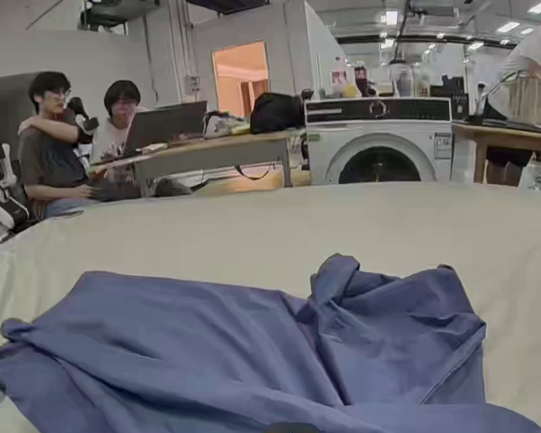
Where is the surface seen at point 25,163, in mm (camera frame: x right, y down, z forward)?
(-1342, -365, 1462)

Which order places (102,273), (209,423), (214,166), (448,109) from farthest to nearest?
(214,166) > (448,109) > (102,273) > (209,423)

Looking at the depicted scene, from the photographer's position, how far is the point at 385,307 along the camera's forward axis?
303mm

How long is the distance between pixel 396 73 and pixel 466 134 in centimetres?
41.4

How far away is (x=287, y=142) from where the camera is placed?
50.29 inches

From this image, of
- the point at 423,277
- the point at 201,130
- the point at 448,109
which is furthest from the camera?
the point at 201,130

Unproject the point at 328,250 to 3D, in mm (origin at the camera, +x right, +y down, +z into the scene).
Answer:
(94, 54, 515)

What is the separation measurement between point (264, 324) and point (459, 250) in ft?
1.119

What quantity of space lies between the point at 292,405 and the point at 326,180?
1214 millimetres

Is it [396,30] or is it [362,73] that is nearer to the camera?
[362,73]

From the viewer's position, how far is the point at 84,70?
4649 mm

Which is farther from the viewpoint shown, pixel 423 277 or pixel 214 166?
pixel 214 166

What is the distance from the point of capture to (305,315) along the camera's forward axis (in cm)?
32.4

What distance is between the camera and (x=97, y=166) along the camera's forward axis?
4.471 feet

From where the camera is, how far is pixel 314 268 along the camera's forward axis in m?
0.459

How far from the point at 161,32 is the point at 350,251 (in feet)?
21.858

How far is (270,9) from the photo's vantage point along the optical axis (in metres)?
5.524

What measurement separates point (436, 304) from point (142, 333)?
1.070ft

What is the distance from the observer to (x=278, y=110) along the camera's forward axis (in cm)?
126.7

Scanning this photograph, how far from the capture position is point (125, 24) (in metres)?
5.497

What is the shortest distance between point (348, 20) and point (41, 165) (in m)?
7.193

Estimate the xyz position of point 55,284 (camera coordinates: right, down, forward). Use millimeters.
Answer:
(-427, 112, 539)

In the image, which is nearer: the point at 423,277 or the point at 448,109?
the point at 423,277
